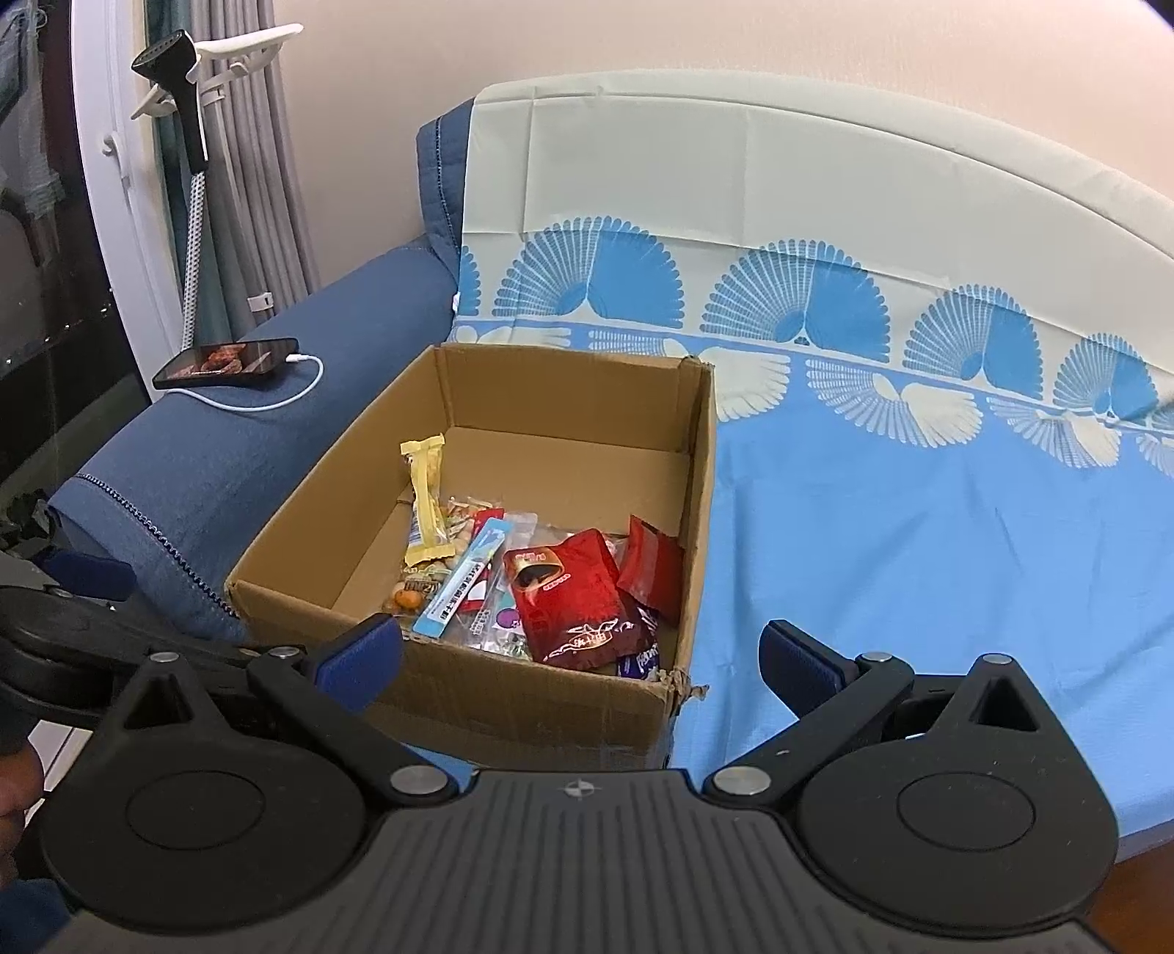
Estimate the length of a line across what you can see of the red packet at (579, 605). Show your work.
Physical size ~ 7.2 cm
Edge pixels: (521, 624), (625, 591)
Apparent size = sqrt((625 - 521)**2 + (624 - 591)**2) = 109 px
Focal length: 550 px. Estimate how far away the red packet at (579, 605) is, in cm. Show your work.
Depth = focal length * physical size / apparent size = 550 * 7.2 / 109 = 36.3 cm
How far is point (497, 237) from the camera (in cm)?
72.4
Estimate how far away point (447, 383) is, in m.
0.556
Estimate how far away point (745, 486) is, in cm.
53.8
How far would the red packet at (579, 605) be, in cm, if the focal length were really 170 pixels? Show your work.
Depth = focal length * physical size / apparent size = 170 * 7.2 / 109 = 11.2 cm
